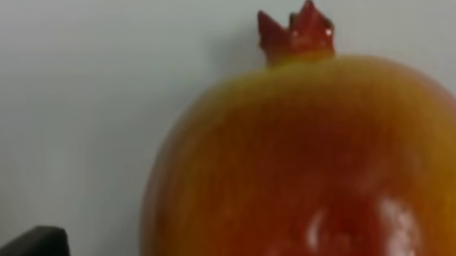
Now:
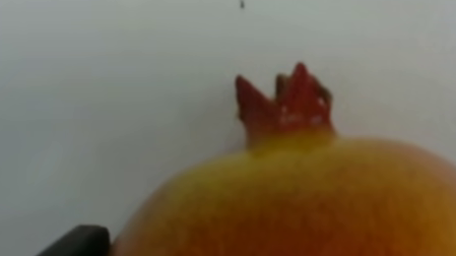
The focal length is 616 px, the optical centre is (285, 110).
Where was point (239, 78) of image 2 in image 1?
[260, 13]
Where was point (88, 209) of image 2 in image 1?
[135, 130]
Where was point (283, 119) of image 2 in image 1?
[295, 41]
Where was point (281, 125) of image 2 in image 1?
[293, 47]
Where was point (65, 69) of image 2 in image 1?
[116, 14]
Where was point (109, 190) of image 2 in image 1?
[151, 115]
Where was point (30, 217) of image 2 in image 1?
[88, 137]
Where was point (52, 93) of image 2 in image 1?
[105, 35]
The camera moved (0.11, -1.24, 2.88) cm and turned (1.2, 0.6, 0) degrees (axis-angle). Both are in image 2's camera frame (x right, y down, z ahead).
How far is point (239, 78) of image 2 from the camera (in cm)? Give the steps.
Same point in image 1: (260, 13)
Lens distortion: small
With the camera's turn undone = (260, 13) rotated by (-1.2, -0.6, 0) degrees = (254, 26)
Disparity in y = 26 - 78 = -52 px
Pixels from centre = 26 - 110 = -84 px
Depth = (focal length * move down - pixels from centre * move ahead) / disparity = (616 * (-1.24) - (-84) * 2.88) / (-52) = (-763.84 - (-241.92)) / (-52) = -521.92 / (-52) = 10.0 cm
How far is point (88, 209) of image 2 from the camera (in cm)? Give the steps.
Same point in image 1: (135, 130)
Lens distortion: small
With the camera's turn undone = (135, 130) rotated by (-1.2, -0.6, 0) degrees = (128, 143)
Disparity in y = 143 - 209 = -66 px
Pixels from centre = 143 - 110 = 33 px
Depth = (focal length * move down - pixels from centre * move ahead) / disparity = (616 * (-1.24) - 33 * 2.88) / (-66) = (-763.84 - 95.04) / (-66) = -858.88 / (-66) = 13.0 cm
